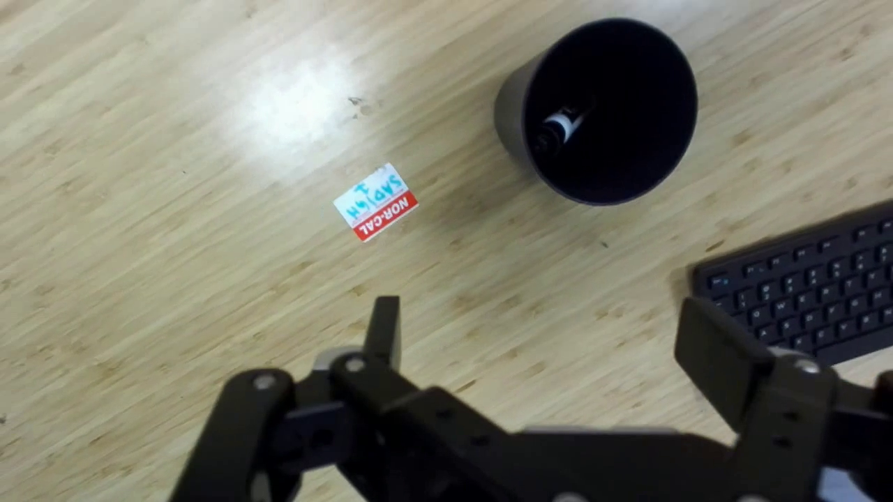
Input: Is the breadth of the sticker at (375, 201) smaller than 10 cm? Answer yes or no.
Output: yes
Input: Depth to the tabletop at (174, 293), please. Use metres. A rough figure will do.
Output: 0.37 m
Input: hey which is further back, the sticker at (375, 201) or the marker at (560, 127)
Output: the sticker
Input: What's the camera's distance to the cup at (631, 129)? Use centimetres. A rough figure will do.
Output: 30 cm
